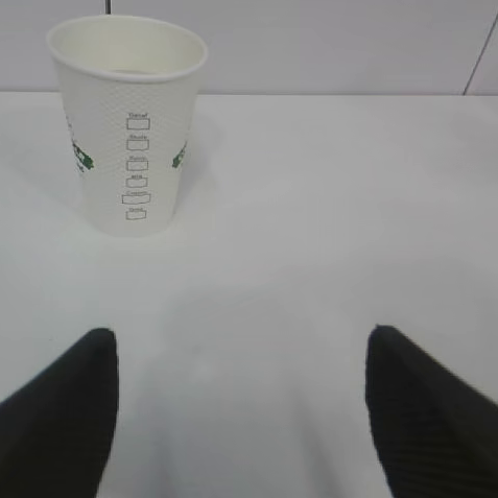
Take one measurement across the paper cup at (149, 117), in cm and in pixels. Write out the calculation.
Actual size ≈ 6.9 cm
Opposite edges: (71, 135), (192, 108)
Size in the image = sqrt((192 - 71)^2 + (135 - 108)^2) = 124 px
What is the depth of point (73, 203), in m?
0.352
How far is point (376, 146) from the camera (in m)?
0.491
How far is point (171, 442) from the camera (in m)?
0.230
